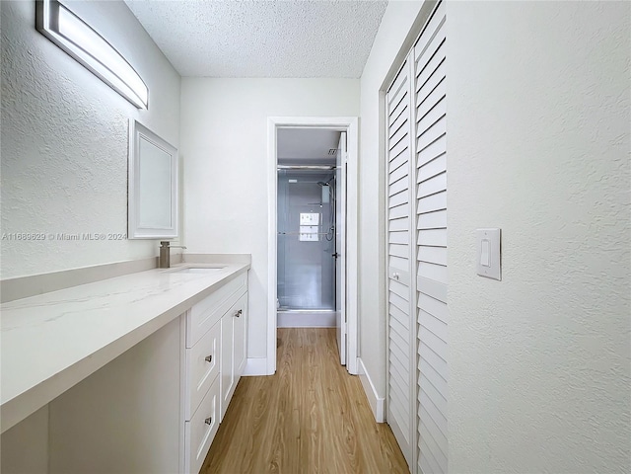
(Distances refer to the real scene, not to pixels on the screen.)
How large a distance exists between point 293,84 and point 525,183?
7.11 ft

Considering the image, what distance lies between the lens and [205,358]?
4.25 feet

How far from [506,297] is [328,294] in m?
3.20

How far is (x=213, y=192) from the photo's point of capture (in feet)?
7.70

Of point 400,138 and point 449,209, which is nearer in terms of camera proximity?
point 449,209

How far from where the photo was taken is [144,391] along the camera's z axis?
102 centimetres

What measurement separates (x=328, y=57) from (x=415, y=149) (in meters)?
1.22

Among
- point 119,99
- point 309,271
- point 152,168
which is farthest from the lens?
point 309,271

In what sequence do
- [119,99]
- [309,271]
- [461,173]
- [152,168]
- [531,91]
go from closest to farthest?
1. [531,91]
2. [461,173]
3. [119,99]
4. [152,168]
5. [309,271]

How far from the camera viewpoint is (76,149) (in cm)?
128

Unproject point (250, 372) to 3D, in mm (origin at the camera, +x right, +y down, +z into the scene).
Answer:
(-499, 1047, 2311)

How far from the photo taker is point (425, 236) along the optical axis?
1.19 meters

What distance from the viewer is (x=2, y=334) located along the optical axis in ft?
2.22

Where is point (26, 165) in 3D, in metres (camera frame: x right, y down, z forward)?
(-1.02, -0.25, 1.06)

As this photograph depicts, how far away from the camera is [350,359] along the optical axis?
2342 mm

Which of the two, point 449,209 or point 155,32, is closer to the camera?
point 449,209

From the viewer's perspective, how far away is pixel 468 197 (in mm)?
780

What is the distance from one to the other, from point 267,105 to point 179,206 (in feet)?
3.44

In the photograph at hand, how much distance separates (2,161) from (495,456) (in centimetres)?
163

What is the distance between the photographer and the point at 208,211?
92.4 inches

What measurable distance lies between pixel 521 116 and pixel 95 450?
155 centimetres

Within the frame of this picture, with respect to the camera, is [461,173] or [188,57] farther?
[188,57]

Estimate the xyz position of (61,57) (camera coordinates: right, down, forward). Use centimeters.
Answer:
(-101, -71, 119)
